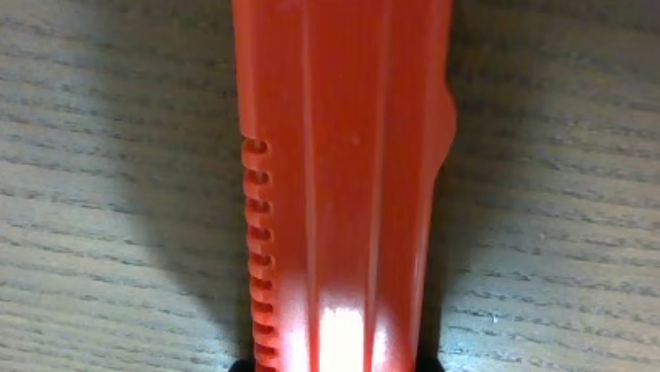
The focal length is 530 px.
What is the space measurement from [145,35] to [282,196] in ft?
0.085

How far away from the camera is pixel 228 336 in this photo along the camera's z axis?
3.52 inches

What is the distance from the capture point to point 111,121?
71mm

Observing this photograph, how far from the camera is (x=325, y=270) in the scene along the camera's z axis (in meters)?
0.070

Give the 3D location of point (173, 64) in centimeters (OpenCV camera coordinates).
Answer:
(-2.0, -1.5, 6.7)

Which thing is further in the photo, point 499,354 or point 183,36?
point 499,354

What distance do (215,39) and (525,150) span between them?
4.3 cm

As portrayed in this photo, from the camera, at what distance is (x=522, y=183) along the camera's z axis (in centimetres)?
7.4

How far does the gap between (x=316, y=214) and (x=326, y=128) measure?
11mm

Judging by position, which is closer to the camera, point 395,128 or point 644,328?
point 395,128

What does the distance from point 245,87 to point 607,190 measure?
0.168 feet

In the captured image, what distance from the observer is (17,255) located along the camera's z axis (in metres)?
0.082

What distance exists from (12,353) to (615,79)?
106mm

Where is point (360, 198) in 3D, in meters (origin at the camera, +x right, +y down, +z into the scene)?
(0.004, 0.002, 0.066)

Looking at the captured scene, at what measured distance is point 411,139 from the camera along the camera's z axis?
0.063 m

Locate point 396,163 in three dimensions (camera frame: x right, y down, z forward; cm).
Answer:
(0.8, -0.3, 6.4)

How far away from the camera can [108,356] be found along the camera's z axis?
0.304 ft

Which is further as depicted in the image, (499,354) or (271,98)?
(499,354)

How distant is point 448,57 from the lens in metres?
0.066

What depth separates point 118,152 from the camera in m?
0.073

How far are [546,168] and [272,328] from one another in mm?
44
